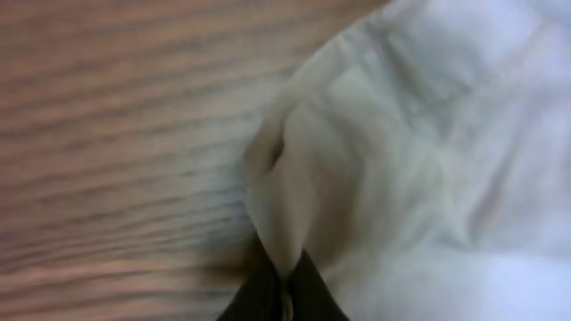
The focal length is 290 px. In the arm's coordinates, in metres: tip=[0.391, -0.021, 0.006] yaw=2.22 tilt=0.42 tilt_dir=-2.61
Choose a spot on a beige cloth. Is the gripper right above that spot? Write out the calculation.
Beige cloth: pixel (409, 152)
Where the gripper would land: (280, 254)
Offset right in the image ≈ 0.046 m
Offset up in the image ≈ 0.037 m
Image right, in the arm's axes = (cos(yaw), sin(yaw)) = (cos(2.22), sin(2.22)) = (-0.605, 0.797)
Image up, in the arm's axes = (-sin(yaw), cos(yaw)) = (-0.797, -0.605)
Move = offset right × image right + offset up × image up = 0.046 × (-0.605, 0.797) + 0.037 × (-0.797, -0.605) = (-0.057, 0.014) m
Goal = tip + move = (0.391, -0.021) + (-0.057, 0.014) = (0.334, -0.007) m
Length of the move = √((-0.057)² + 0.014²) = 0.059 m
Lined up (within 0.02 m)? 0.059 ≥ 0.02, so no
